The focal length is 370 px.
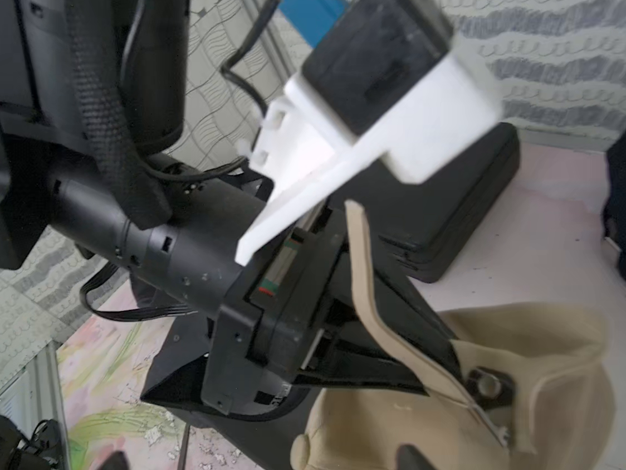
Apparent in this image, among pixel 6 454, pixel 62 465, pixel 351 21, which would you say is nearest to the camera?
pixel 351 21

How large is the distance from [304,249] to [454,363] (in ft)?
0.229

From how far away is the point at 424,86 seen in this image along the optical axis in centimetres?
9.9

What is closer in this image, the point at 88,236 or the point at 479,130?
the point at 479,130

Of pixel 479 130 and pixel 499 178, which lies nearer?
pixel 479 130

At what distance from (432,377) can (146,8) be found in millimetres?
144

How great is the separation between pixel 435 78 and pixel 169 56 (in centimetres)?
8.8

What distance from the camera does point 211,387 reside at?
138 millimetres

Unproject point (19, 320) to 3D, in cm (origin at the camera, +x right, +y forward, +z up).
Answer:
(-57.1, 64.3, -15.4)

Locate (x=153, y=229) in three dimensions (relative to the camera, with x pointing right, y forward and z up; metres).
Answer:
(-0.066, 0.147, 0.002)

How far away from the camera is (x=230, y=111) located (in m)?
0.806

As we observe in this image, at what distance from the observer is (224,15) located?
2.434ft

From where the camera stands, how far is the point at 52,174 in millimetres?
153

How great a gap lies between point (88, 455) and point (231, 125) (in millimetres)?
633

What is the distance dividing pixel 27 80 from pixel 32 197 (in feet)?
0.161

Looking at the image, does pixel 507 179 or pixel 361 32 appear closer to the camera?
pixel 361 32

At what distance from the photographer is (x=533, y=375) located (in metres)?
0.136

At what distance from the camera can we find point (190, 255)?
145mm

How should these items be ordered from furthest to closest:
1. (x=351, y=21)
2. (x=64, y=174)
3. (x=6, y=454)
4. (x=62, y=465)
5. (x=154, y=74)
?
(x=62, y=465)
(x=6, y=454)
(x=64, y=174)
(x=154, y=74)
(x=351, y=21)

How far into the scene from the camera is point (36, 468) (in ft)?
1.426

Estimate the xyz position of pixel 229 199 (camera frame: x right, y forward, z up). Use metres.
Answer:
(-0.037, 0.159, 0.014)

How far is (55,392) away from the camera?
0.586 meters

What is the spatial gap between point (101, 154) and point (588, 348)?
7.32 inches
